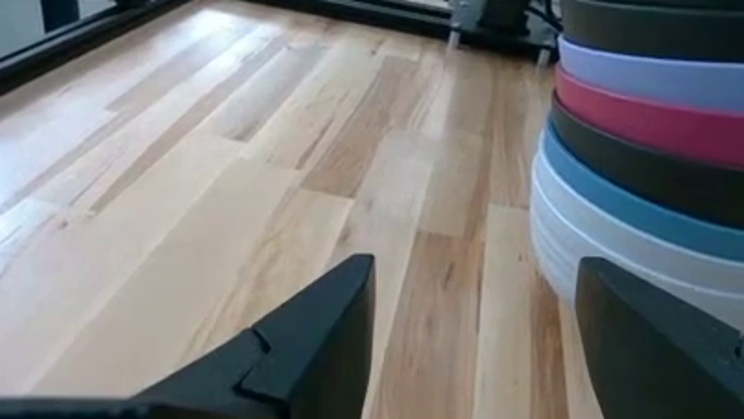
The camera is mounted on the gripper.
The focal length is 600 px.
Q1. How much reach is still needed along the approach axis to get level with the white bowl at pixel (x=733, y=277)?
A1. 107 mm or so.

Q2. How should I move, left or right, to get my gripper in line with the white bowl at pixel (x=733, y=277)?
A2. Right, I think.

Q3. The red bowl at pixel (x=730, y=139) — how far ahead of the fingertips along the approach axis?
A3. 111 mm.

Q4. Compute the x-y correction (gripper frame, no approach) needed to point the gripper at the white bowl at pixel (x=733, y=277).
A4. You'd move 106 mm right and 58 mm down.

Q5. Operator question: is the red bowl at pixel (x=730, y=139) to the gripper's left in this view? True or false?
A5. False

